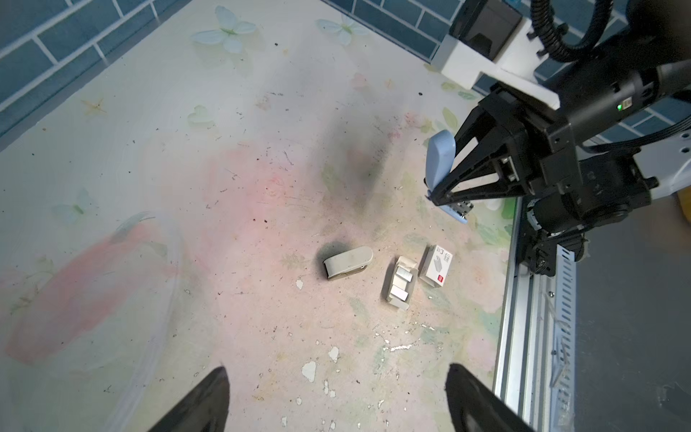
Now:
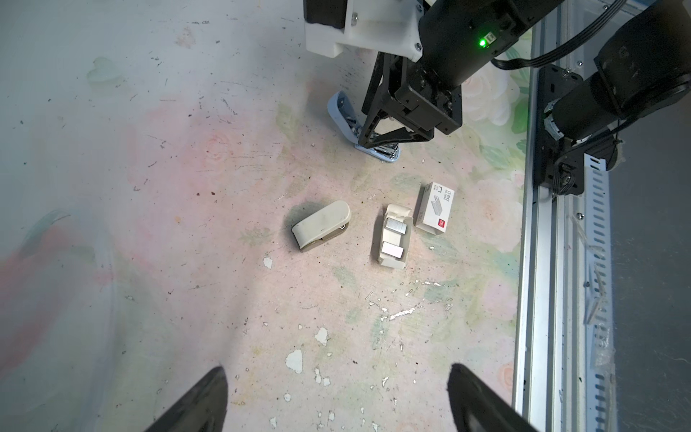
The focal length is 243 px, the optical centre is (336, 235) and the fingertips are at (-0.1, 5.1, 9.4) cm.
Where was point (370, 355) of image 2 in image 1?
[371, 378]
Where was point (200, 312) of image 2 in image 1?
[240, 314]
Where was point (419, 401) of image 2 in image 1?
[407, 427]
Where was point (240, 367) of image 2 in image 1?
[265, 367]
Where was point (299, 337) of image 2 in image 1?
[316, 351]
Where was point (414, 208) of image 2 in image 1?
[419, 263]
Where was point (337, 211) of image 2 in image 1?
[363, 254]
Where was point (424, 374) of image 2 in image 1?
[413, 404]
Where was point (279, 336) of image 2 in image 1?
[299, 346]
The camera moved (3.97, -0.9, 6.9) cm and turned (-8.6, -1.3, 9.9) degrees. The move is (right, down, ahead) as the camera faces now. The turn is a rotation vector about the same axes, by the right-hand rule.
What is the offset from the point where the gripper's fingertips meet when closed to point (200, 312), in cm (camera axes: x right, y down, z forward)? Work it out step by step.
Same point in image 1: (240, 314)
Lens distortion: small
Without the rotation = (240, 314) rotated by (8.6, 1.3, -9.9) degrees = (261, 289)
Parallax in x = 261 − 200 = 61 px
Pixels from centre = 261 − 336 = -75 px
Depth = (focal length × move right − pixels from centre × move ahead) / parallax = (243 × 3.97 − (-75) × 6.9) / 61 = (964.71 − (-517.5)) / 61 = 1482.21 / 61 = 24.3 cm
Right of the camera ≈ -13.6 cm
Down from the camera ≈ 7.1 cm
From the fingertips = (right, down, depth) − fingertips = (-13.6, 7.1, 24.3) − (-0.1, 5.1, 9.4) = (-13.5, 2.0, 14.9) cm
Between the fingers? no
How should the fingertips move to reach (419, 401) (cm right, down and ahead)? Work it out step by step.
Same point in image 1: (407, 427)
Lens distortion: small, but non-square pixels can throw off triangulation
Depth by eye ≈ 25.9 cm
Right of the camera ≈ 8.9 cm
Down from the camera ≈ 16.5 cm
From the fingertips = (right, down, depth) − fingertips = (8.9, 16.5, 25.9) − (-0.1, 5.1, 9.4) = (9.0, 11.4, 16.5) cm
Between the fingers? no
